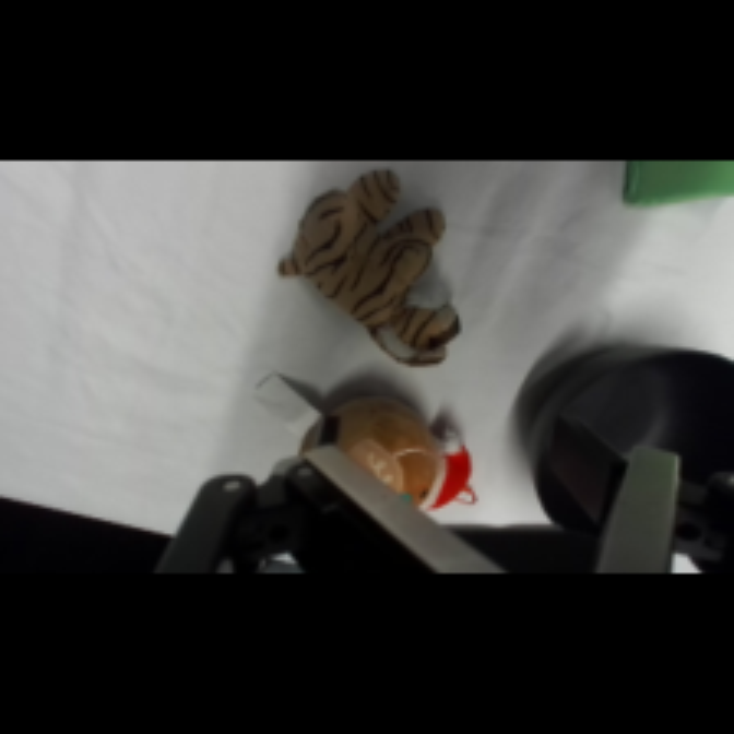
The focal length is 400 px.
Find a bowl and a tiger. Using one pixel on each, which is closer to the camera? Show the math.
Bowl: pixel (630, 411), depth ≈ 35.2 cm
Tiger: pixel (375, 263), depth ≈ 24.6 cm
Comparison: 24.6 < 35.2
Closer: tiger
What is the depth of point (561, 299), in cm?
32.2
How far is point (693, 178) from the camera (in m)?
0.265
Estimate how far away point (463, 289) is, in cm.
31.6
